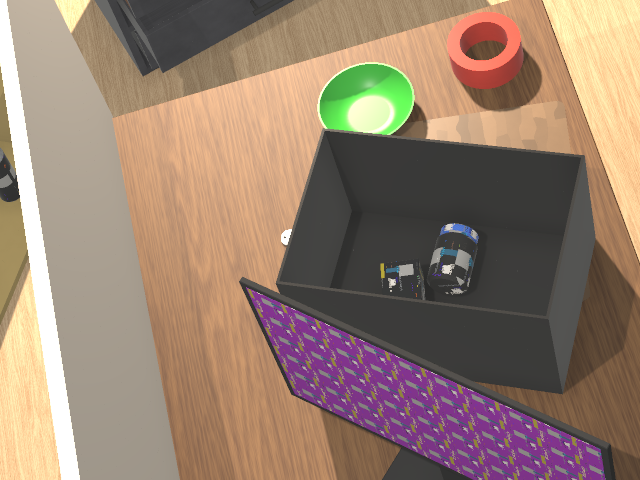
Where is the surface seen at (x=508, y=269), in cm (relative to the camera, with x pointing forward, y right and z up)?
(271.4, 27.8, -4.4)

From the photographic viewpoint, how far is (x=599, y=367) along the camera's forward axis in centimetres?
260.6

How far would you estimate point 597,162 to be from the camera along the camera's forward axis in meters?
2.79

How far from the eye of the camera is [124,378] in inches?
95.93

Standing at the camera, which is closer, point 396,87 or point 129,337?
point 129,337

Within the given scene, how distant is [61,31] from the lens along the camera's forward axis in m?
2.75

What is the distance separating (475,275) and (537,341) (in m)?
0.27

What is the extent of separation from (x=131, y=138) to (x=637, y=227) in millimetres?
1012

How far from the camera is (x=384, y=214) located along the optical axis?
2807 millimetres

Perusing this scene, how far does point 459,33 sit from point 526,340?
24.74 inches

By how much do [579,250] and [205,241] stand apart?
60.3cm

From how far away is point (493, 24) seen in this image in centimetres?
290.5

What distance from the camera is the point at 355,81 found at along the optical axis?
2933mm

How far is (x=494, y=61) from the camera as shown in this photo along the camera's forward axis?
2.86 metres

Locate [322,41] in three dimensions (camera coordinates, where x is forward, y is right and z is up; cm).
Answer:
(380.7, 0.5, 41.1)

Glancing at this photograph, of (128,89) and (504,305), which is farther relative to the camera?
(128,89)

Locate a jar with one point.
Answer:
(453, 259)

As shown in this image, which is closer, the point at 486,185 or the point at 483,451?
the point at 483,451
